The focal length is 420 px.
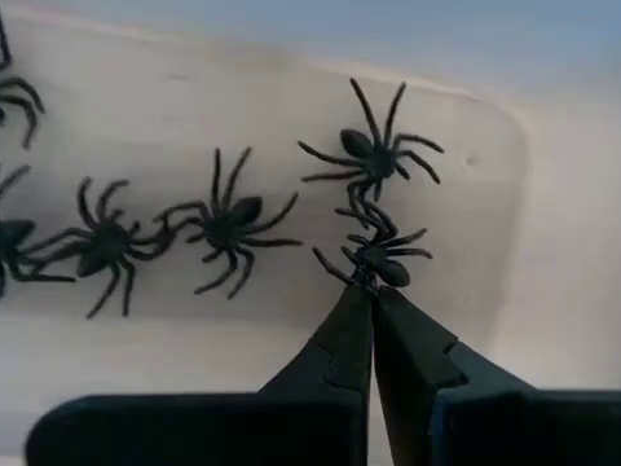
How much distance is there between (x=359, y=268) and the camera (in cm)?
10.7

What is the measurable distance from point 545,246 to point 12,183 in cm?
13.4

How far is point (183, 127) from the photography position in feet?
0.328

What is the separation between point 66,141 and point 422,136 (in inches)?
3.31

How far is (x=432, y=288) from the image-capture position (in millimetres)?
111

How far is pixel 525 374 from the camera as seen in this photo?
119mm

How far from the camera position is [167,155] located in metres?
0.101

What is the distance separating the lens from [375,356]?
0.090 meters

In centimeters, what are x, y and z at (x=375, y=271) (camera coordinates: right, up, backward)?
(1.7, -1.0, -10.5)

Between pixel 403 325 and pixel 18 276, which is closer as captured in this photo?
pixel 403 325

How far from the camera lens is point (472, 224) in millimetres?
108

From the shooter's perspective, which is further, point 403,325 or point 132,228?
point 132,228

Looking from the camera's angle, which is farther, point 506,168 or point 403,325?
point 506,168

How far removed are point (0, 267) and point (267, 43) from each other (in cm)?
8.1

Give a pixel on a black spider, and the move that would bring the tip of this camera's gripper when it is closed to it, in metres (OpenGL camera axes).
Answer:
(377, 260), offset (-0.001, 0.011, 0.003)

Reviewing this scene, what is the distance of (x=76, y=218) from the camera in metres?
0.102

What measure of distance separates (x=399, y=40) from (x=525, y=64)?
0.110 ft

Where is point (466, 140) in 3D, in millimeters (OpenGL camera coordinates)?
(40, 24, -104)
